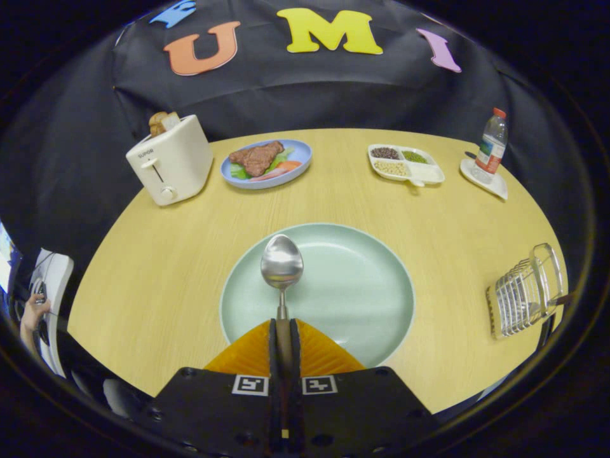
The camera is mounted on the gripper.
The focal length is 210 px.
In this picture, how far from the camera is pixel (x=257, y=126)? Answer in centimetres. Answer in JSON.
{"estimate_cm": 69.1}
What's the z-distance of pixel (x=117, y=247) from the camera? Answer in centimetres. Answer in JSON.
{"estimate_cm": 28.0}
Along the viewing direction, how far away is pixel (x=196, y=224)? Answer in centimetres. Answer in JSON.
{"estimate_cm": 31.2}
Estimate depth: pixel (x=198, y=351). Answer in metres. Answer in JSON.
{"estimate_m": 0.162}
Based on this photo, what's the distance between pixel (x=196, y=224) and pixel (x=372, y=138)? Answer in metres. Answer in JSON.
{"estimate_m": 0.535}
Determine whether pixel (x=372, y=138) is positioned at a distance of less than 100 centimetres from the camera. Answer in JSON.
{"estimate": true}
